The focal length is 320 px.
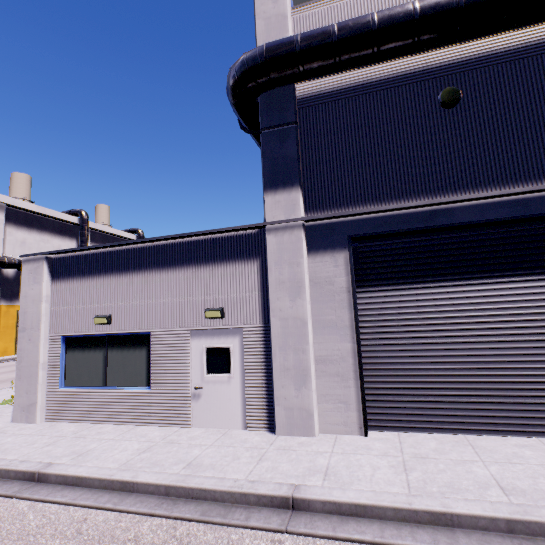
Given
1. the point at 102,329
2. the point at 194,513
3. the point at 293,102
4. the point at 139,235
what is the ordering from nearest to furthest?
the point at 194,513
the point at 293,102
the point at 102,329
the point at 139,235

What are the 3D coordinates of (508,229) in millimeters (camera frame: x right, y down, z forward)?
(5158, -944, 6789)

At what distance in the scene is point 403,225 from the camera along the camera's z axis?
713cm

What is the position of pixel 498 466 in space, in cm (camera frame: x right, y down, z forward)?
(378, 323, 527)

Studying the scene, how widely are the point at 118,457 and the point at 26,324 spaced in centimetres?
576

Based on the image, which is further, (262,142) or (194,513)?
(262,142)

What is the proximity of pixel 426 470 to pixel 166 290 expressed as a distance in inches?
278

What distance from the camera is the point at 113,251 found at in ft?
31.1

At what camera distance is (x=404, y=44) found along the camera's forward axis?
6.70 m

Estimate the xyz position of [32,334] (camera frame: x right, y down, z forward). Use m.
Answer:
(-7.11, 1.83, 9.80)

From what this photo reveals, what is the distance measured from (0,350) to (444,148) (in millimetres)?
40327

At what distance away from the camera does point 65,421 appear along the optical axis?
30.7 ft

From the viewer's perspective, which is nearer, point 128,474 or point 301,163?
point 128,474

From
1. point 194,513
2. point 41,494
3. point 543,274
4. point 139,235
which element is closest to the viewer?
point 194,513

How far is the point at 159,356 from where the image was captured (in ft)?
28.4

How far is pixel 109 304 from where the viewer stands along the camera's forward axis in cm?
933

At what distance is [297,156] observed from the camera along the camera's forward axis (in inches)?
309

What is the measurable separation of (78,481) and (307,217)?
6.90 metres

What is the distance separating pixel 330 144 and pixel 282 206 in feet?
6.43

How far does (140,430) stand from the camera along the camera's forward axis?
8.25 m

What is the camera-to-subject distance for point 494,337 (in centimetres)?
662

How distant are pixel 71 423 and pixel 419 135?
11805 millimetres

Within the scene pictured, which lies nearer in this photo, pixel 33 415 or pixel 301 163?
pixel 301 163
